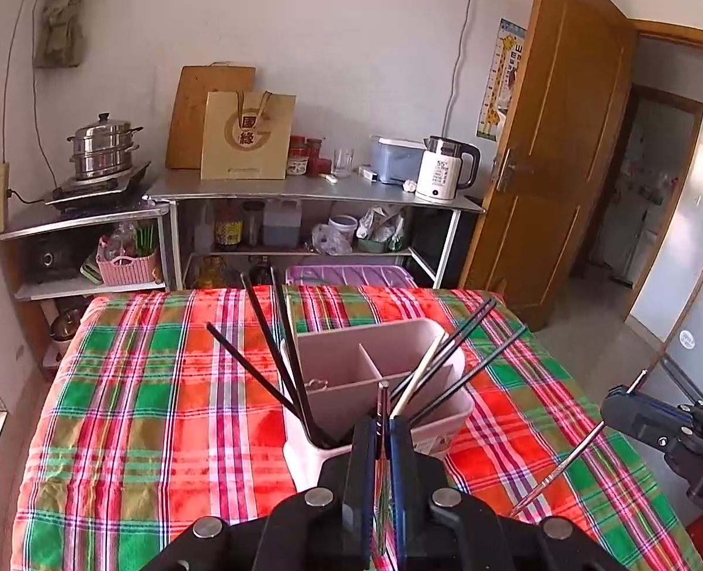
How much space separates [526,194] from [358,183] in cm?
71.3

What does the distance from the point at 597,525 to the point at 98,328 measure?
71.7cm

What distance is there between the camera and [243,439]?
1.105ft

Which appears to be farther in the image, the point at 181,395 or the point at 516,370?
the point at 516,370

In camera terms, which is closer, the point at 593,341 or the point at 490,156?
the point at 490,156

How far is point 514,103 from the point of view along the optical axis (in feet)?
3.70

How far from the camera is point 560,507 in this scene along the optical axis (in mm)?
289

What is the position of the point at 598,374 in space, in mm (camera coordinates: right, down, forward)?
(1448, 486, 1702)

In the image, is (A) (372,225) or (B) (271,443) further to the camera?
(A) (372,225)

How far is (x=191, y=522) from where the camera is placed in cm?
24.5

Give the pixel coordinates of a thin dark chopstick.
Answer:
(383, 401)

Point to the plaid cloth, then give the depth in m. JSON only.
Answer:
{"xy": [156, 421], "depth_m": 0.335}

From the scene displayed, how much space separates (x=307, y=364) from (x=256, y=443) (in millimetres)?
120

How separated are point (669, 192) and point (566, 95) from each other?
282.0cm

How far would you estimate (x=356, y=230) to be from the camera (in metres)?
1.59

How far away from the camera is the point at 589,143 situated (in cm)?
135.5

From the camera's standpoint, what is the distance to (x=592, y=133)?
132.7 cm

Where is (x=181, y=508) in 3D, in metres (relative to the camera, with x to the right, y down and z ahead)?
(-0.162, 0.194, 0.254)

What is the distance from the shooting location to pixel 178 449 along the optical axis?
31.2 cm
